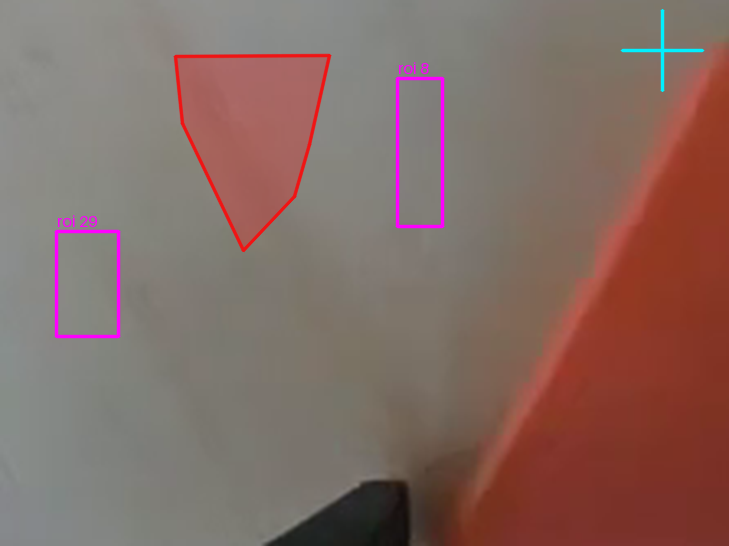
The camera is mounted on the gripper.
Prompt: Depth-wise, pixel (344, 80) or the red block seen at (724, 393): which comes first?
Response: the red block seen at (724, 393)

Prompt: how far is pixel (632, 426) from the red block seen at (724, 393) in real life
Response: 0.9 centimetres

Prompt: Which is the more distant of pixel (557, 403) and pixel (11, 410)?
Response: pixel (11, 410)

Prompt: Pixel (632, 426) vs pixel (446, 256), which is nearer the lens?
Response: pixel (632, 426)

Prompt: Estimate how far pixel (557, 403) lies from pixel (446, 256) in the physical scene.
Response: 2.7 centimetres

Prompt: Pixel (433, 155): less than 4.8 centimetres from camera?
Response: no

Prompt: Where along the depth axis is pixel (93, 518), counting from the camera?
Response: 13.1 centimetres

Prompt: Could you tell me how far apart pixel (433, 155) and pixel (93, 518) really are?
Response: 5.9 centimetres

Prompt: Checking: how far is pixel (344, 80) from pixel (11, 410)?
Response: 5.5 centimetres

